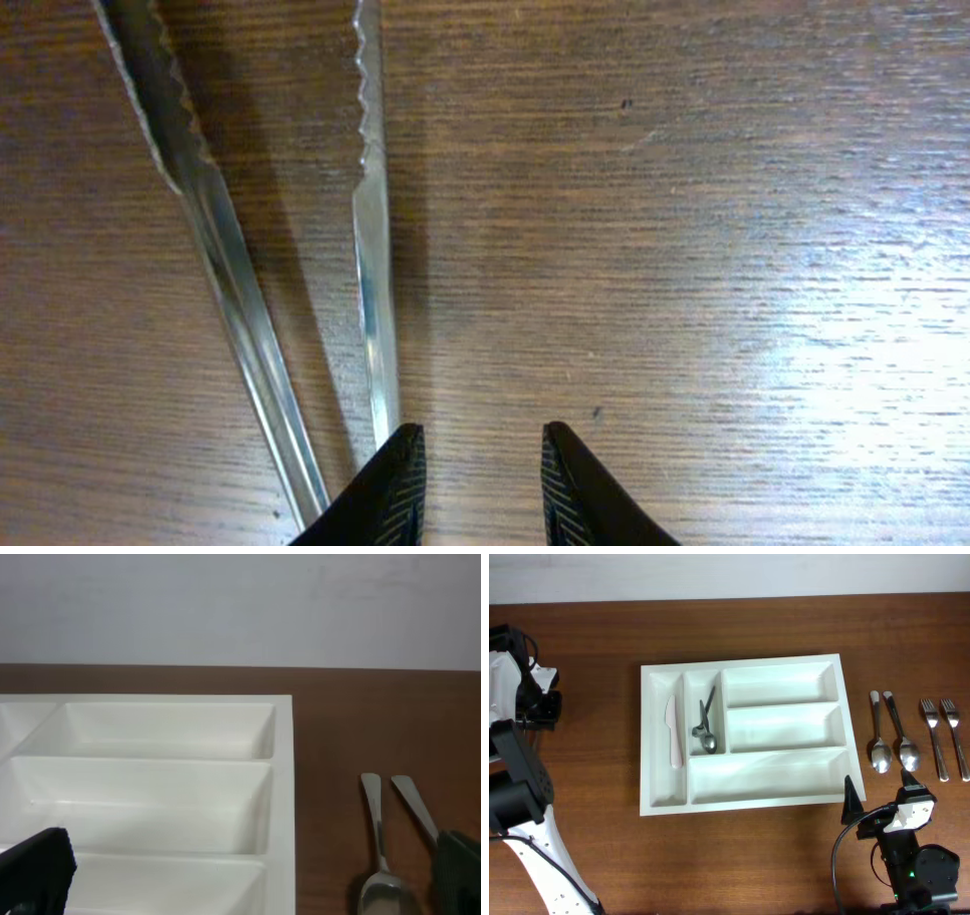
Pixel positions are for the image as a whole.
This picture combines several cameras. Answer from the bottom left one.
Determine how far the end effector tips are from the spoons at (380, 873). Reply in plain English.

The gap between the jaw tips and the spoons at (380, 873) is about 21.5 centimeters.

